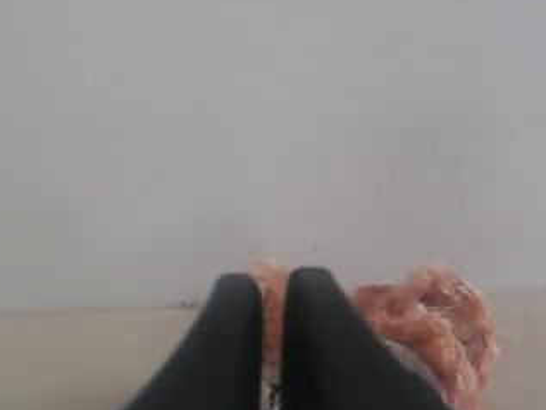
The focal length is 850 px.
Seen from the camera, the surface at 76,271 lies at a depth of 69.5 centimetres.
The photo places the surface at 19,335 at a depth of 66.6 centimetres.
Measured from the camera, the surface at 293,85 is 65.7 centimetres away.
The depth at the surface at 526,124 is 69.7 centimetres.
